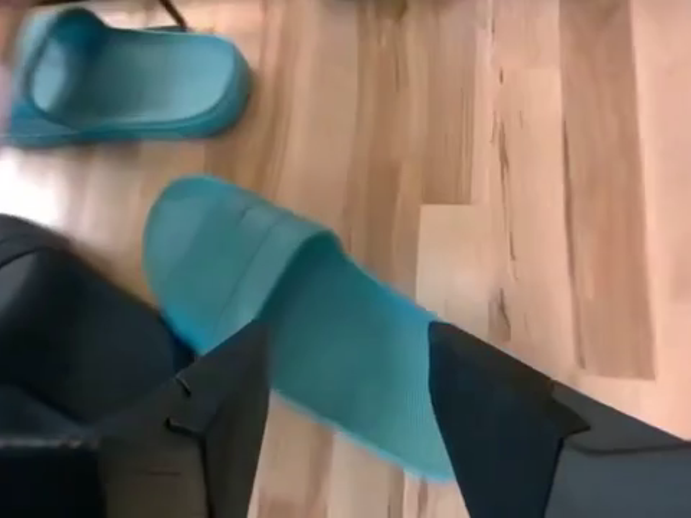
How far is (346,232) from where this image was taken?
319mm

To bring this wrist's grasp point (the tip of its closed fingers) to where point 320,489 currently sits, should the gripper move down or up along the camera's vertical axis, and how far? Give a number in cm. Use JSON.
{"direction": "down", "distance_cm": 11.9}

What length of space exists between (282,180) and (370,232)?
77 mm

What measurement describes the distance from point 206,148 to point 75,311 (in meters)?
0.153

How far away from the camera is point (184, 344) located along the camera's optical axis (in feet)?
0.976

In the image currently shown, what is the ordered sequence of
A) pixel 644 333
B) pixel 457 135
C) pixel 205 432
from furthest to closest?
pixel 457 135 → pixel 644 333 → pixel 205 432

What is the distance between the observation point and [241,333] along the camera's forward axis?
0.316 ft

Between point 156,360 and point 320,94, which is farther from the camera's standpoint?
point 320,94

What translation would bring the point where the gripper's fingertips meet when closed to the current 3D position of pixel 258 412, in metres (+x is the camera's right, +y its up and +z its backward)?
(-0.020, -0.010, 0.019)

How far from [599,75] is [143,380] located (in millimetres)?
356

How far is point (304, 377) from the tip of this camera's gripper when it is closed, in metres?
0.179

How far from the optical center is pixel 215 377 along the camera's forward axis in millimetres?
74

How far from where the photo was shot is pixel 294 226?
0.885 ft

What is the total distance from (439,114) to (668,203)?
149 millimetres

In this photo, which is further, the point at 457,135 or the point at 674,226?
the point at 457,135

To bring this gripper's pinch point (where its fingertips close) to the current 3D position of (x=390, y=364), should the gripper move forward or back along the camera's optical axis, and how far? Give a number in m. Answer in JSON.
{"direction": "forward", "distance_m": 0.172}

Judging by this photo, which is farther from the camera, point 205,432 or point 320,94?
point 320,94

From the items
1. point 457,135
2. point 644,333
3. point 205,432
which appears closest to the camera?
point 205,432

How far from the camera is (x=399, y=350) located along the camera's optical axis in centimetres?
28.4

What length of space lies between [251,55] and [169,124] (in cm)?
9.6

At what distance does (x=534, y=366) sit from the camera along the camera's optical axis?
0.275 metres

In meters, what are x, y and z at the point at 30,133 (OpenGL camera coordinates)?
(-0.256, 0.103, -0.361)

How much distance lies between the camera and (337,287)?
0.959ft

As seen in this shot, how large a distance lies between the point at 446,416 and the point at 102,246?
1.098 ft

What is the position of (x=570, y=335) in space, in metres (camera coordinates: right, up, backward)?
(0.129, -0.044, -0.276)

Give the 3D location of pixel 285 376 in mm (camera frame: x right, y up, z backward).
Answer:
(-36, -71, -279)

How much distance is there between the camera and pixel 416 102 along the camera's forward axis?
1.099 feet
